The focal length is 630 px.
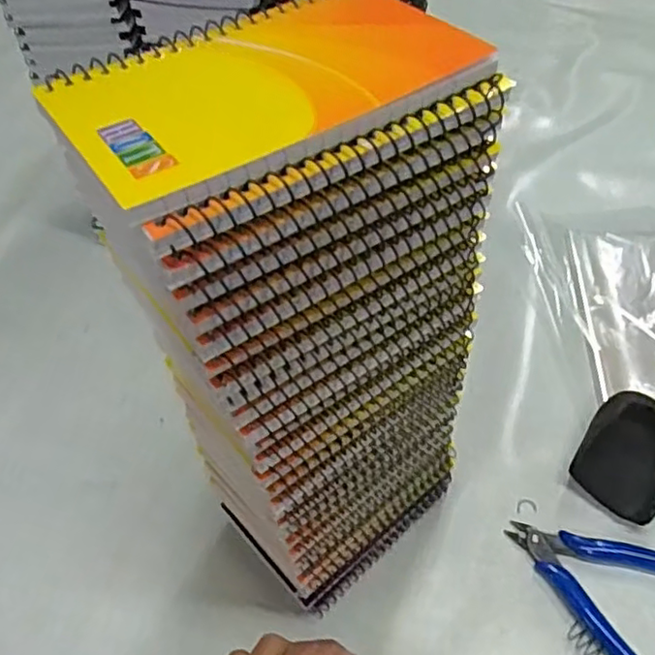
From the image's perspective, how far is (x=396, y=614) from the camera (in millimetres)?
389

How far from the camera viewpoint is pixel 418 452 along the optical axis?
0.362 metres

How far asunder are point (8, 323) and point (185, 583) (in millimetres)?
304

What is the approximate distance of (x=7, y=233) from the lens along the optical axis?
663mm

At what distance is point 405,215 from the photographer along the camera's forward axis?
0.722ft

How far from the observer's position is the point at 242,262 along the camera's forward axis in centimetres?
18.7

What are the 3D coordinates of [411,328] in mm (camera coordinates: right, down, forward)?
(37, 1, 274)

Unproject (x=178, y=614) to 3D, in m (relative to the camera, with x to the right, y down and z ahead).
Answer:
(-0.094, 0.182, 0.398)

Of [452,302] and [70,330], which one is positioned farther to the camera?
[70,330]

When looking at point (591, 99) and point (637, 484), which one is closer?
point (637, 484)

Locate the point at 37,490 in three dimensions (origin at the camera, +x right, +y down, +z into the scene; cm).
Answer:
(-21.2, 11.9, 46.3)

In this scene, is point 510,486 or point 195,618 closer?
point 195,618

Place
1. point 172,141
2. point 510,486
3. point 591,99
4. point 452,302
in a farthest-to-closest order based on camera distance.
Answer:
point 591,99
point 510,486
point 452,302
point 172,141

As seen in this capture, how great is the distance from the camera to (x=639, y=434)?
17.08 inches

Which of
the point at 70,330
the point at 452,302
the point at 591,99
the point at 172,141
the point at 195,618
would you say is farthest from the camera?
the point at 591,99

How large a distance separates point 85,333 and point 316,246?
1.323 ft

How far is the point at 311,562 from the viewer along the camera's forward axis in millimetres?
343

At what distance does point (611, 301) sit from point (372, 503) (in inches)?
12.77

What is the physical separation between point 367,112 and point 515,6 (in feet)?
3.012

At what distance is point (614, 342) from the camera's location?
20.73 inches

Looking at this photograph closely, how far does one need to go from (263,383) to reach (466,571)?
0.247 meters

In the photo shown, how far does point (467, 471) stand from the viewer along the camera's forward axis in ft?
1.460

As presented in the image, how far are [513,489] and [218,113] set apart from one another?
0.340 metres
